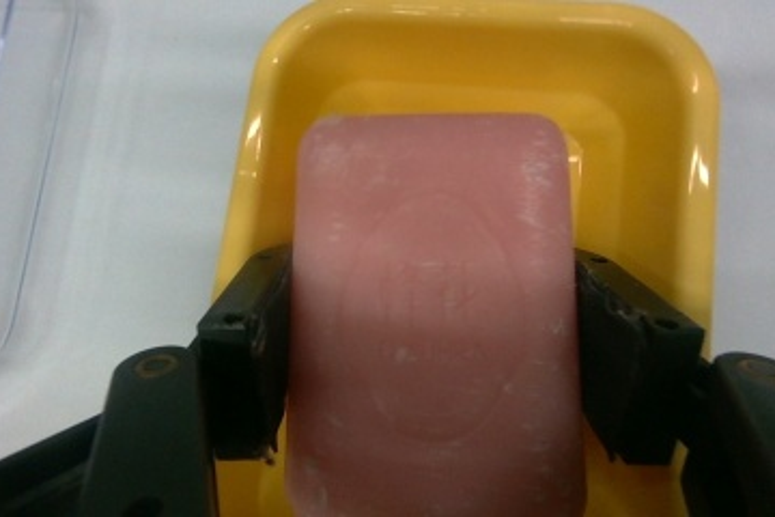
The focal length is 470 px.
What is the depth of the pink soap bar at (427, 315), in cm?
7.4
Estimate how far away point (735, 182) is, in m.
0.119
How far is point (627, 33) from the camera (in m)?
0.092
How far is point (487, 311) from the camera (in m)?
0.070
